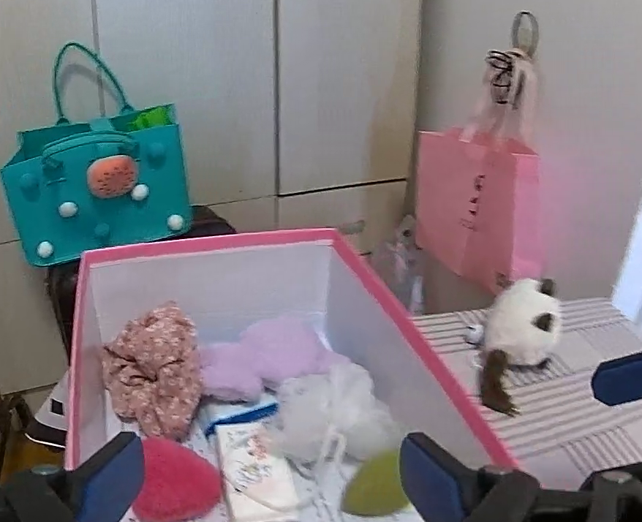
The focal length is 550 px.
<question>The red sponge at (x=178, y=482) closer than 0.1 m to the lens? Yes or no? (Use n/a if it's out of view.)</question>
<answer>no</answer>
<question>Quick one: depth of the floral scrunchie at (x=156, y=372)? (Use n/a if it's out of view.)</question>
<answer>0.357 m</answer>
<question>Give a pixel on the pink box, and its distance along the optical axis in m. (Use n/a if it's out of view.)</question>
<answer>(x=437, y=368), 0.307 m</answer>
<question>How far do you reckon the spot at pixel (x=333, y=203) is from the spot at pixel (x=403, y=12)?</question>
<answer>0.476 m</answer>
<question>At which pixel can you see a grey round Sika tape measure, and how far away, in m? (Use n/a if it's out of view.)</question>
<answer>n/a</answer>
